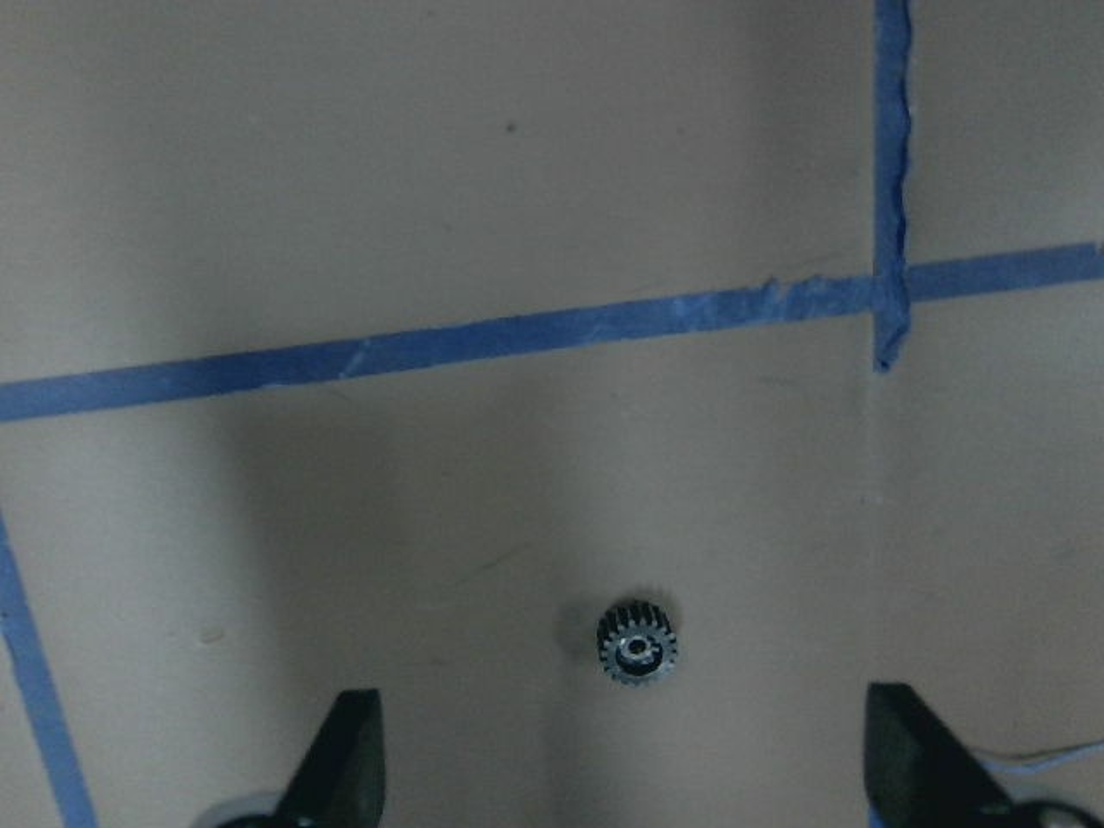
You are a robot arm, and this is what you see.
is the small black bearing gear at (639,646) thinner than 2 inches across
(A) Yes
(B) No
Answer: A
